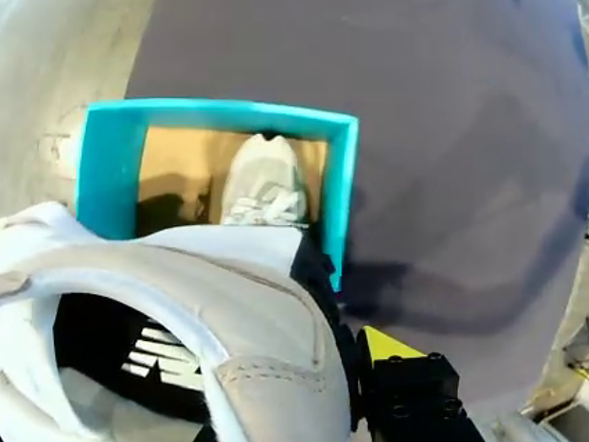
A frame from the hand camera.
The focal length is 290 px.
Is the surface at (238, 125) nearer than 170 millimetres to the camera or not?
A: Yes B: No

B: No

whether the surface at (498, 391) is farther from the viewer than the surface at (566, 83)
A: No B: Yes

B: Yes

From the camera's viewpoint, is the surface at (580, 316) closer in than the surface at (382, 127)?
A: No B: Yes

A: No

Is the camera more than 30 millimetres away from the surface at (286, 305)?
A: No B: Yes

B: Yes

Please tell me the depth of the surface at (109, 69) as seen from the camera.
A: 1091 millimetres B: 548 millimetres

A: 1091 millimetres

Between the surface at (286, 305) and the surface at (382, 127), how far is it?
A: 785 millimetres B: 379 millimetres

B: 379 millimetres

